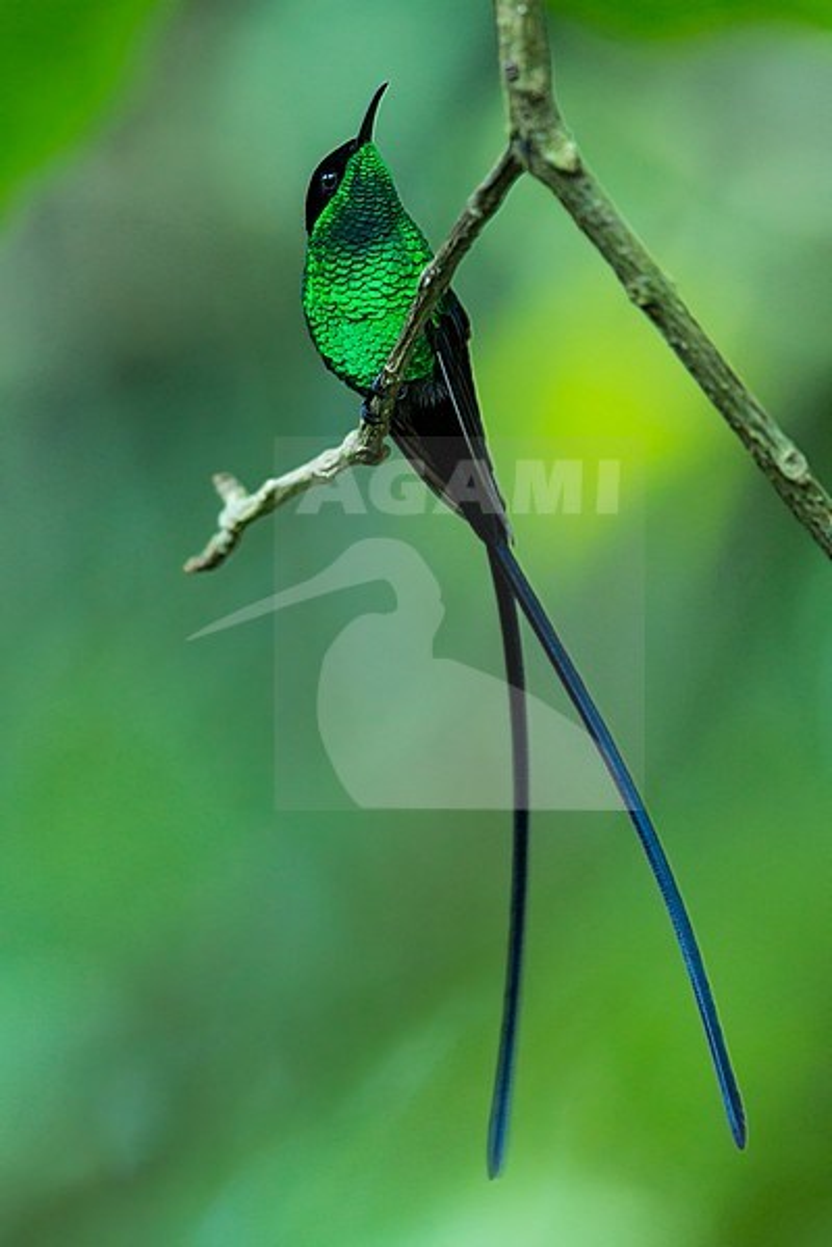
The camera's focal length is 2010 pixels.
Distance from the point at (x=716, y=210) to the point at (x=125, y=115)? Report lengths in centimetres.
14.0cm

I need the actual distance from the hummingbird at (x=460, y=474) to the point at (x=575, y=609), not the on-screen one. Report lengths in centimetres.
6.0cm

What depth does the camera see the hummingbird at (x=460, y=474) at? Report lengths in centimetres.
42.0cm

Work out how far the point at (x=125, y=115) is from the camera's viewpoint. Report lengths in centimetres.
47.1cm

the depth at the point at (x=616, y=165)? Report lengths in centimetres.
46.9cm

